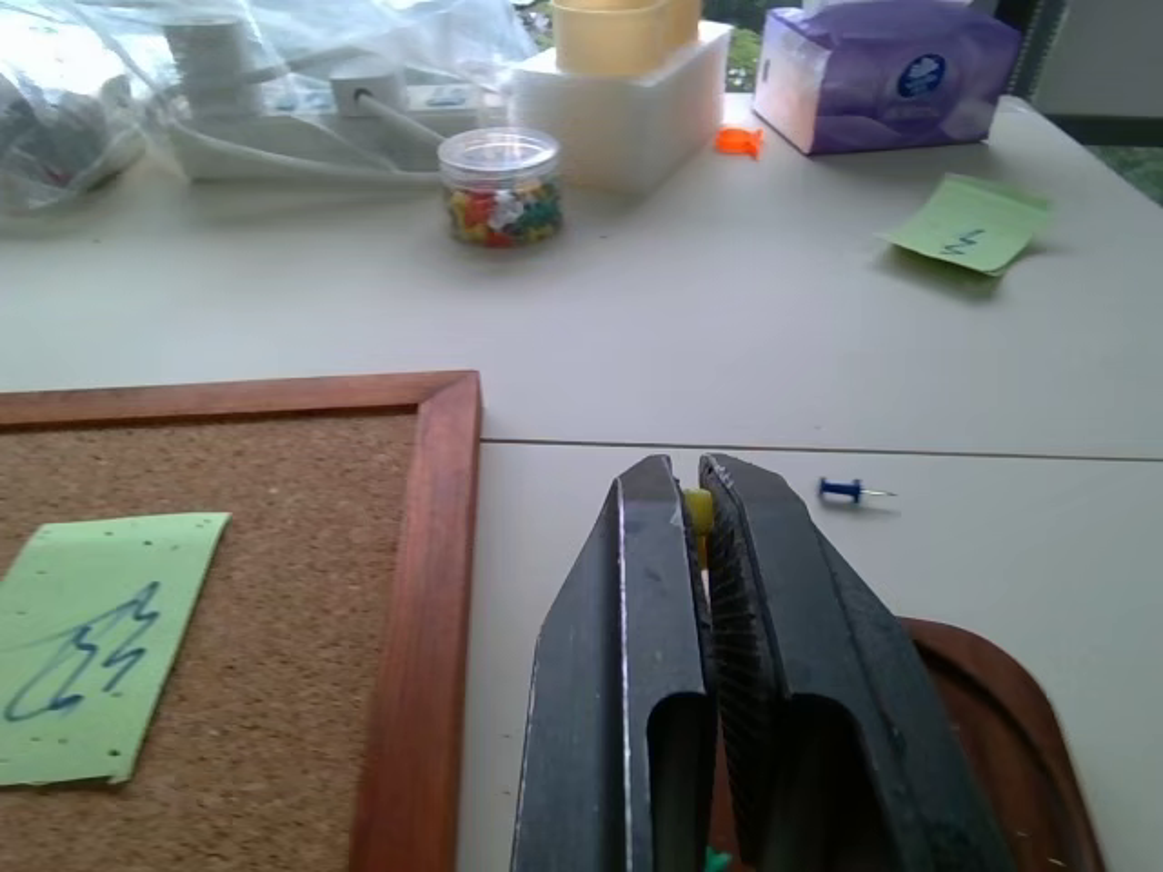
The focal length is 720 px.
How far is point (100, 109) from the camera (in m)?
0.400
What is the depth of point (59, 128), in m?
0.389
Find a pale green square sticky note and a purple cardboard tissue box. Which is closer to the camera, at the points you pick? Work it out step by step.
Pale green square sticky note: at (102, 638), depth ≈ 17.4 cm
Purple cardboard tissue box: at (885, 73), depth ≈ 41.8 cm
Compare the depths: 17.4 < 41.8
Closer to the camera: pale green square sticky note
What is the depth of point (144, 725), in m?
0.158
